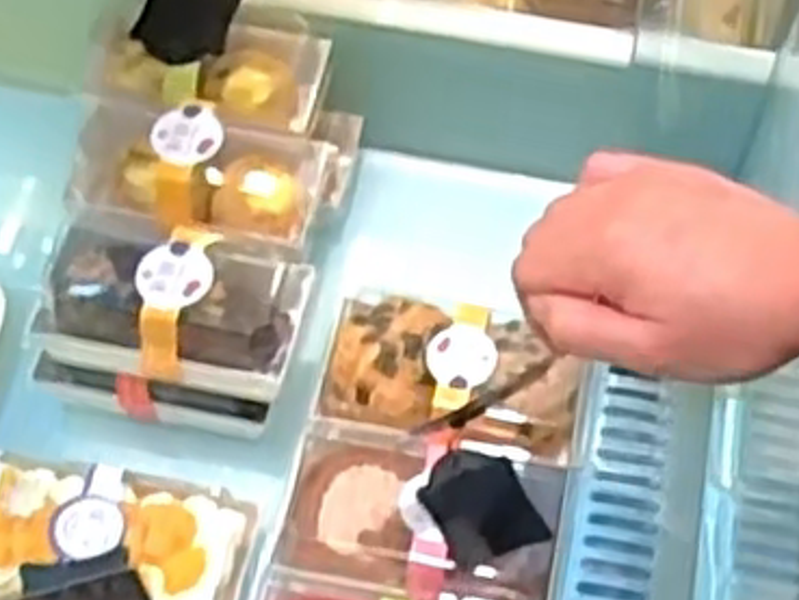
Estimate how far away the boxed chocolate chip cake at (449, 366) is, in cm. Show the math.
Edge pixels: (328, 354), (578, 394)
Real span ≈ 14.1 cm
Span in the image = sqrt((578 - 328)^2 + (394 - 354)^2) = 253 px
Focal length ≈ 1350 px
Depth = focal length * real span / span in the image = 1350 * 14.1 / 253 = 75.2 cm
